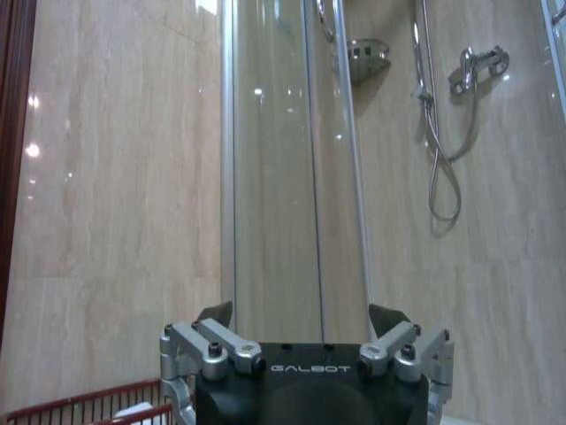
(1) The point at (433, 183) — depth?
Solution: 1.33 metres
(2) Hey, which is nearer the camera, the point at (510, 89) or the point at (286, 279)?
Solution: the point at (286, 279)
(3) Of the two, the point at (179, 143) and the point at (381, 228), which one is farther back?
Solution: the point at (381, 228)
(4) What's the camera depth reading for the point at (86, 81)?
Solution: 0.77 metres
(5) Looking at this photo, what's the depth of the point at (54, 226)?
Solution: 0.68 metres
